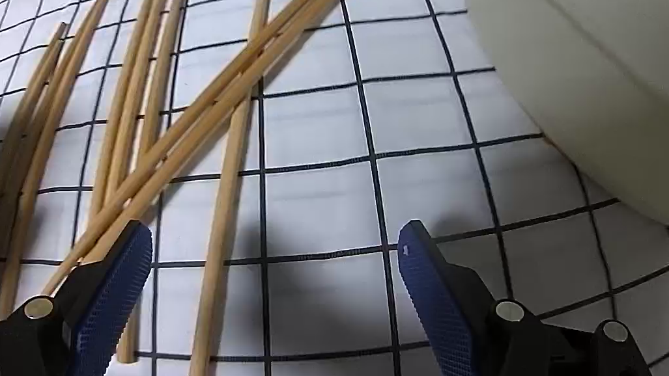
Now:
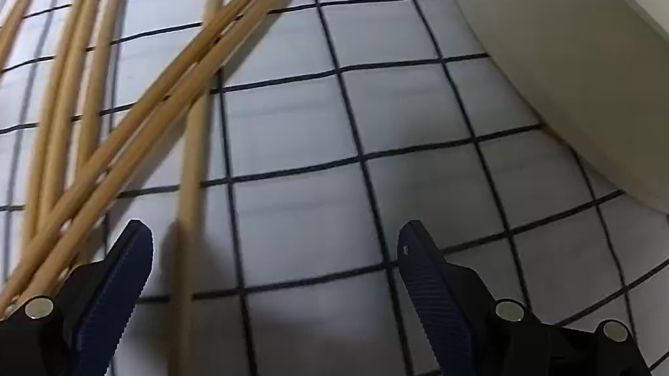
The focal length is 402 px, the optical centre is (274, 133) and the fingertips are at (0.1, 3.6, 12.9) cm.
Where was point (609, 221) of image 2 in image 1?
[601, 226]
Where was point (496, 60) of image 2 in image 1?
[501, 75]
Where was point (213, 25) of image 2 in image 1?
[257, 41]
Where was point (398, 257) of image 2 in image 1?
[396, 246]
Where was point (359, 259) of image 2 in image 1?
[362, 241]
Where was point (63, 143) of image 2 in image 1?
[129, 136]
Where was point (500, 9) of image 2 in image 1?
[497, 28]
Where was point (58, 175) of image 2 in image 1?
[124, 163]
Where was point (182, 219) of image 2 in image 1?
[220, 201]
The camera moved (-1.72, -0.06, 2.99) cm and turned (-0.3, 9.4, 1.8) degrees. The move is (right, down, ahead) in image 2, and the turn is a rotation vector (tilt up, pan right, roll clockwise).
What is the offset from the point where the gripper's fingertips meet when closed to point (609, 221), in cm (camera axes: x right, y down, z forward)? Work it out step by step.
Match in image 1: (601, 226)
Lens distortion: too large to triangulate
Estimated depth ~ 11.8 cm
Right of the camera ~ 13.6 cm
Down from the camera ~ 3.6 cm
From the fingertips = (right, down, depth) - fingertips = (13.6, 3.6, 11.8) - (0.1, 3.6, 12.9) = (13.5, 0.0, -1.1) cm
Is that point where the fingertips would close? no
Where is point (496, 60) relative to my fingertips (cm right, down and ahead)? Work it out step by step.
Match in image 1: (501, 75)
Lens distortion: noticeable, but triangulation still works here
Corrected for the turn = (501, 75) rotated by (0.3, -9.4, -1.8) degrees = (419, 72)
Parallax in x = 419 - 496 = -77 px
Pixels from centre = 419 - 274 = 145 px
Depth = (focal length * move right - pixels from centre * move ahead) / parallax = (402 * (-1.72) - 145 * 2.99) / (-77) = (-691.44 - 433.55) / (-77) = -1124.99 / (-77) = 14.6 cm
Right of the camera ~ 9.2 cm
Down from the camera ~ -3.0 cm
From the fingertips = (right, down, depth) - fingertips = (9.2, -3.0, 14.6) - (0.1, 3.6, 12.9) = (9.1, -6.6, 1.7) cm
Is that point where the fingertips would close? no
